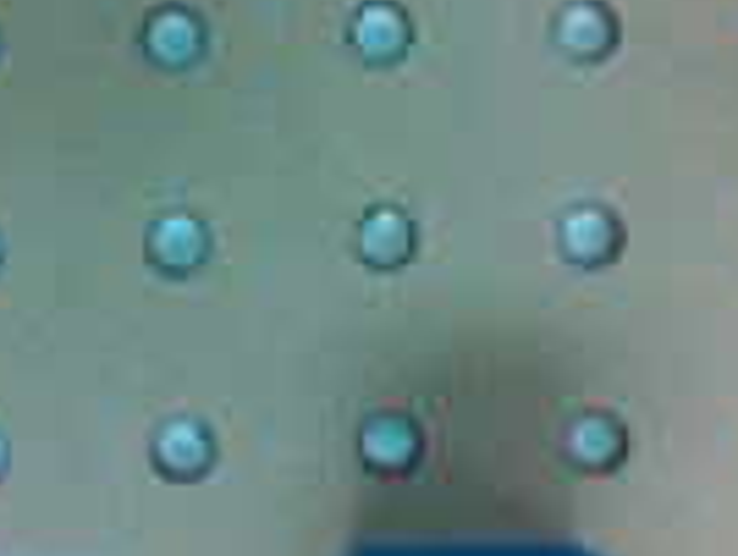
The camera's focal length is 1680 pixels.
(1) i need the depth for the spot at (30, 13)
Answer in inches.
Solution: about 7.9 in
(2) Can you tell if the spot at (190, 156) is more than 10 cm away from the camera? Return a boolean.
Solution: true
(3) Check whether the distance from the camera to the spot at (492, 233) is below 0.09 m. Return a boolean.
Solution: false
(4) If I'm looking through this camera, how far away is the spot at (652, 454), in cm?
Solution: about 21.3 cm
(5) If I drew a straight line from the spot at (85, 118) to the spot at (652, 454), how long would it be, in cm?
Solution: about 8.0 cm
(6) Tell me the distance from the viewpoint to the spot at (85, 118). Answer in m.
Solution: about 0.202 m
